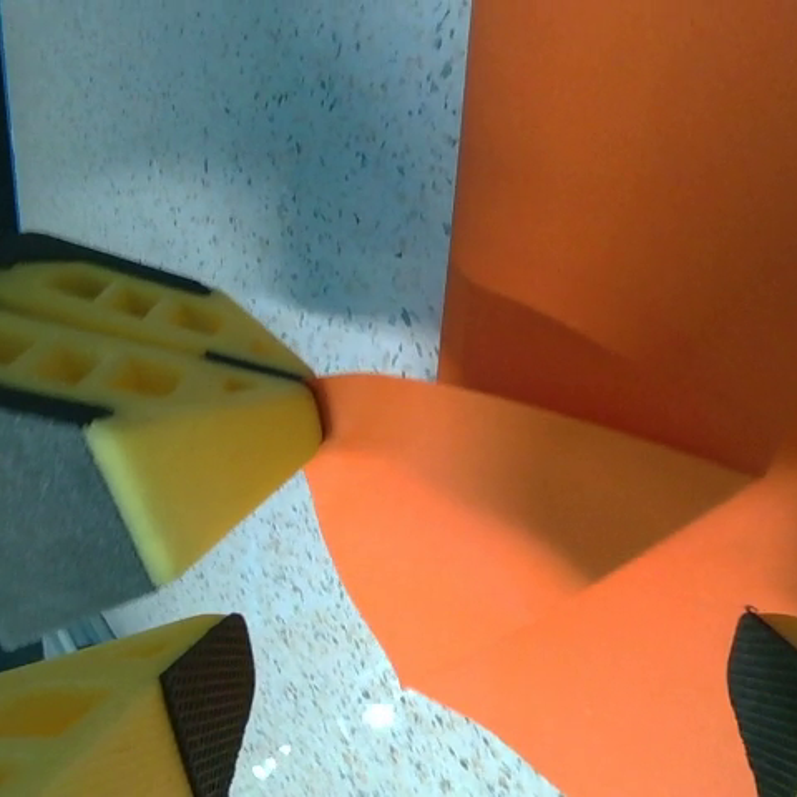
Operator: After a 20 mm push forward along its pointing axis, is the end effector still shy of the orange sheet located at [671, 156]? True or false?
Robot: true
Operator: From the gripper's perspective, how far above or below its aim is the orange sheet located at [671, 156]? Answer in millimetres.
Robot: up: 61 mm
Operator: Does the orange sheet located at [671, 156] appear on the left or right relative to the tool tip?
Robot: right
